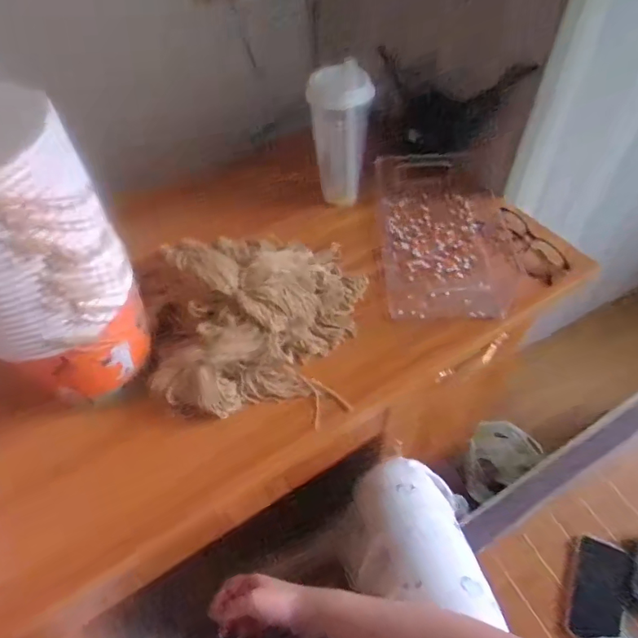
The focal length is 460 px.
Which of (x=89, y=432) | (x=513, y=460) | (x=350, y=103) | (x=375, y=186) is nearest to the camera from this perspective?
(x=89, y=432)

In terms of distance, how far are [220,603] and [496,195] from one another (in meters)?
0.670

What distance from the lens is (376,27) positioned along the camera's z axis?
27.29 inches

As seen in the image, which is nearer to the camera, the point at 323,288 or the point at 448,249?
the point at 323,288

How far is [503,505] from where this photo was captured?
3.813ft

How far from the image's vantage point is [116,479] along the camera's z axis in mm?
518

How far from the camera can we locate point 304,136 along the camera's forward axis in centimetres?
67.4

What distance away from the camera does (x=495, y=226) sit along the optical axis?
0.674 m

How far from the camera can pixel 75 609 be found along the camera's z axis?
1.638 ft

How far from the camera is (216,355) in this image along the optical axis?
0.508 m

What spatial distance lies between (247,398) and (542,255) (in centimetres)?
44.4

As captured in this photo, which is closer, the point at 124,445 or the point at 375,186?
the point at 124,445

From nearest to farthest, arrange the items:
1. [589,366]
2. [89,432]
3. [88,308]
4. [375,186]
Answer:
[88,308] < [89,432] < [375,186] < [589,366]

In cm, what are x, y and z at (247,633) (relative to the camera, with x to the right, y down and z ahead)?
(-8.8, 38.6, 56.3)

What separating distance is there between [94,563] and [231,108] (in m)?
0.631

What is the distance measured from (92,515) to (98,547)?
3.6cm

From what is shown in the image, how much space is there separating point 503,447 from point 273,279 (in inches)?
34.35

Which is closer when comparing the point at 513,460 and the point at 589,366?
the point at 589,366

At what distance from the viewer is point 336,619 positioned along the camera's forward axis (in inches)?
21.20

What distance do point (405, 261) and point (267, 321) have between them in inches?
9.10

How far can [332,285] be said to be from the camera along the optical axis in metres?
0.589

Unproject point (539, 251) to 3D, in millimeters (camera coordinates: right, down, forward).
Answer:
(303, -93, 643)

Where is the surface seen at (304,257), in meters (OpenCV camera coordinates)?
(-0.019, -0.079, 0.594)
